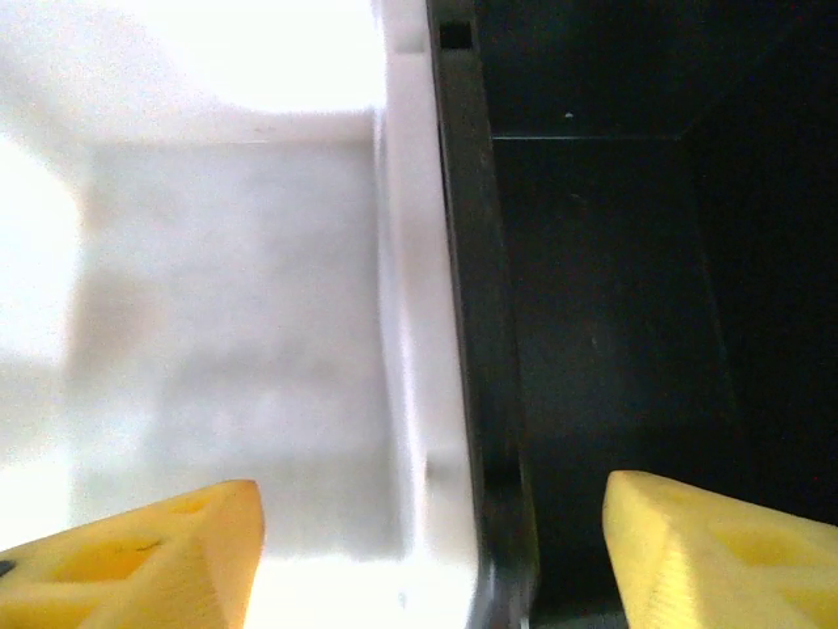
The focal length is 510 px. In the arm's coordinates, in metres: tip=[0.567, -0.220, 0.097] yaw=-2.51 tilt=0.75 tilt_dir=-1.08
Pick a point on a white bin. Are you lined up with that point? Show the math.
White bin: at (224, 329)
Going straight down, the gripper lands at: (433, 502)
Error right in the picture ≈ -0.058 m
Error up in the picture ≈ 0.048 m
Picture right, in the arm's axes = (cos(yaw), sin(yaw)) = (cos(-2.51), sin(-2.51)) = (-0.807, -0.590)
Picture up, in the arm's axes = (-sin(yaw), cos(yaw)) = (0.590, -0.807)
Move = error right × picture right + error up × picture up = -0.058 × (-0.807, -0.590) + 0.048 × (0.590, -0.807) = (0.075, -0.005) m
New position = tip + move = (0.567, -0.220) + (0.075, -0.005) = (0.642, -0.225) m
Distance to move = √(0.075² + (-0.005)²) = 0.075 m
Lined up (within 0.02 m)? 0.075 ≥ 0.02, so no
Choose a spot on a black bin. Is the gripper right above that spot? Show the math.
Black bin: at (616, 302)
Going straight down, the gripper lands at: (433, 502)
Error right in the picture ≈ 0.074 m
Error up in the picture ≈ 0.060 m
Picture right, in the arm's axes = (cos(yaw), sin(yaw)) = (cos(-2.51), sin(-2.51)) = (-0.807, -0.590)
Picture up, in the arm's axes = (-sin(yaw), cos(yaw)) = (0.590, -0.807)
Move = error right × picture right + error up × picture up = 0.074 × (-0.807, -0.590) + 0.060 × (0.590, -0.807) = (-0.024, -0.092) m
New position = tip + move = (0.567, -0.220) + (-0.024, -0.092) = (0.543, -0.312) m
Distance to move = √((-0.024)² + (-0.092)²) = 0.095 m
Lined up (within 0.02 m)? 0.095 ≥ 0.02, so no
